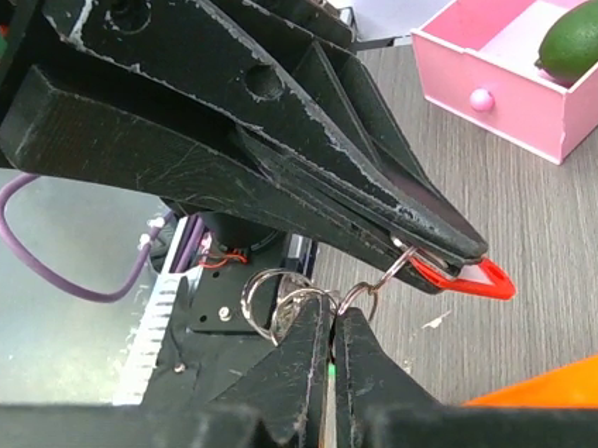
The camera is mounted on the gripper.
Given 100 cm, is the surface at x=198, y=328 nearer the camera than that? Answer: yep
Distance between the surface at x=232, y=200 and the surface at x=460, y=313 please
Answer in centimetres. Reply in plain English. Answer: About 27.5 cm, straight-line.
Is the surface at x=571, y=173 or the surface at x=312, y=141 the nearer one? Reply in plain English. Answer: That's the surface at x=312, y=141.
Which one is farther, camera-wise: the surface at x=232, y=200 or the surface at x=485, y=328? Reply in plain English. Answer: The surface at x=485, y=328 is the more distant one.
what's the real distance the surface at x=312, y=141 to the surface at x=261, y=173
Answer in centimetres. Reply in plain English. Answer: Estimated: 1.5 cm.
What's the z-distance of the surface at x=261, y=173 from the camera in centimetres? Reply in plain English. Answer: 14.1 cm or so.
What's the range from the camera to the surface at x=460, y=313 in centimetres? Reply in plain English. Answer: Depth: 37.6 cm.
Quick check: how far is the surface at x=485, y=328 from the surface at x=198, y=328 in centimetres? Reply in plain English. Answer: I get 21.5 cm.
